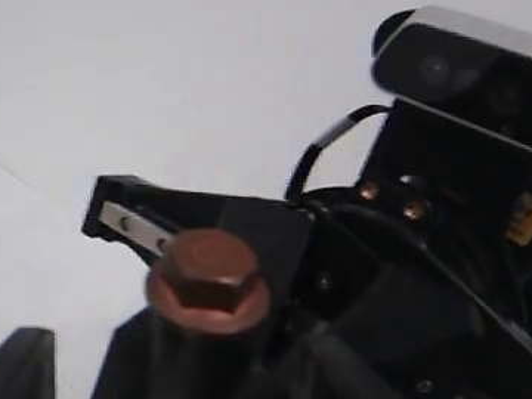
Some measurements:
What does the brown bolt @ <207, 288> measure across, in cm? 2.0 cm
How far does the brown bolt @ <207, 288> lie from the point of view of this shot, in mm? 117 mm
